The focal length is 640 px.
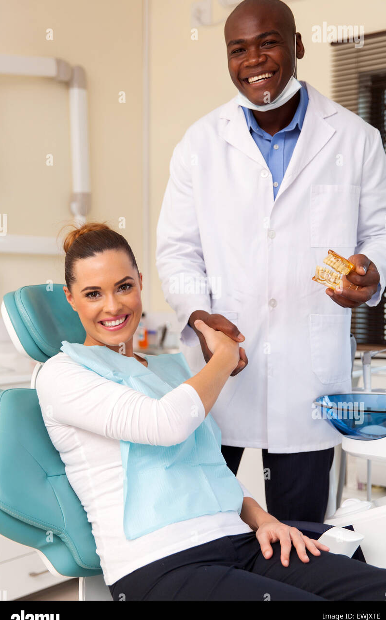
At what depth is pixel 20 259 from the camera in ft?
9.56

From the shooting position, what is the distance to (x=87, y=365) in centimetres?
119

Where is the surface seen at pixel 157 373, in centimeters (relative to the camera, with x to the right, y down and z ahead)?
(-8, 14, 136)

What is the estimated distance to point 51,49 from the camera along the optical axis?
120 inches

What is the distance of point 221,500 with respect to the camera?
3.87 ft

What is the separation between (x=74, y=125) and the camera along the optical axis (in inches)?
122

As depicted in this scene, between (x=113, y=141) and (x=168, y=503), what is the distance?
8.63 ft

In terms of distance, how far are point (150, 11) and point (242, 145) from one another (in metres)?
2.42

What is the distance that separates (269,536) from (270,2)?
1.11m

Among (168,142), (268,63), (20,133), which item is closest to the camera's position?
(268,63)

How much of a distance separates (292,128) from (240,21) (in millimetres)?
267

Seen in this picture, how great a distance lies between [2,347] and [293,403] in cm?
164

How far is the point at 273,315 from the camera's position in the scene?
1495mm

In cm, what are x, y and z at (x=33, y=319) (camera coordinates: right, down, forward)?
(-33, 2, 135)

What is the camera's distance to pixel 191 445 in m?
1.22

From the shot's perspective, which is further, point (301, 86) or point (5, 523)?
point (301, 86)

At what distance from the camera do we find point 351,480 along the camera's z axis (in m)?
2.85

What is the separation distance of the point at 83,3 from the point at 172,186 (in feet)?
6.72

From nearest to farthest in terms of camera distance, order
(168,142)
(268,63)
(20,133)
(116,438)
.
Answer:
(116,438)
(268,63)
(20,133)
(168,142)

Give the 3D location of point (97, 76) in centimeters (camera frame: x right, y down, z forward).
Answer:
(-49, -119, 329)

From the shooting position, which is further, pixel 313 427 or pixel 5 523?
pixel 313 427

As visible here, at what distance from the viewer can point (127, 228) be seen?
11.6ft

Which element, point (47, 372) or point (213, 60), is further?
point (213, 60)
